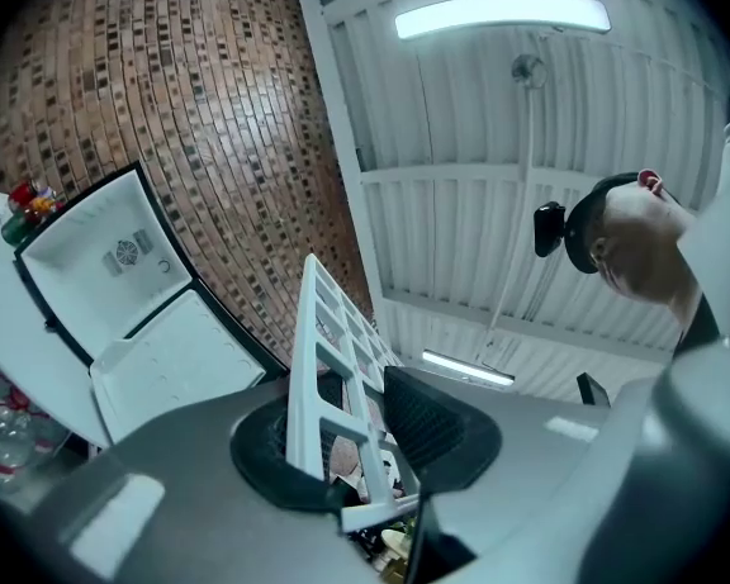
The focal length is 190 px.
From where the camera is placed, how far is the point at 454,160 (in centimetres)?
122.6

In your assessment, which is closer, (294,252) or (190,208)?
(190,208)

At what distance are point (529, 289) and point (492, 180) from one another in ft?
3.574

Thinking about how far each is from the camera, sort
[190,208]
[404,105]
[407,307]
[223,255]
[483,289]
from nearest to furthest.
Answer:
[190,208], [223,255], [404,105], [483,289], [407,307]

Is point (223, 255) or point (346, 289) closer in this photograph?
point (223, 255)

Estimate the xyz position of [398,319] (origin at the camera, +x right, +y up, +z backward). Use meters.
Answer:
(0.523, -0.437, -2.950)

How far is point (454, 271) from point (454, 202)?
28.94 inches

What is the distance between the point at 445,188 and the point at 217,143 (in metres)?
1.613

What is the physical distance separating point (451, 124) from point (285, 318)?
73.69 inches

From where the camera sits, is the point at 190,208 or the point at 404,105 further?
the point at 404,105

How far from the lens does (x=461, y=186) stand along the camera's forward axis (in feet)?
4.370

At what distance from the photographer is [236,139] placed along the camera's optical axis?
2.212ft

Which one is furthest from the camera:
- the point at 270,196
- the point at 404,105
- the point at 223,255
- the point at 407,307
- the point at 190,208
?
the point at 407,307

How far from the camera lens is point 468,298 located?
2021 millimetres

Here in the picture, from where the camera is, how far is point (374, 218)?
6.568 feet

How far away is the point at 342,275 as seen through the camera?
5.514 feet

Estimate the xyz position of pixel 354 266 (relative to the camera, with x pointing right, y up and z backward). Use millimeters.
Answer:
(-102, 241, -1791)

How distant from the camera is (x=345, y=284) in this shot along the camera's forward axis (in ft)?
5.712

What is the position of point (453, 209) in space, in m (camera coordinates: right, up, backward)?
(0.775, 0.712, -1.500)

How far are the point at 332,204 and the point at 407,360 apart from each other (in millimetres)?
3232

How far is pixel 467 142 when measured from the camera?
1.085 meters

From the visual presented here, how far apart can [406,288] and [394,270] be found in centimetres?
28.8

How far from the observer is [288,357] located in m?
1.356
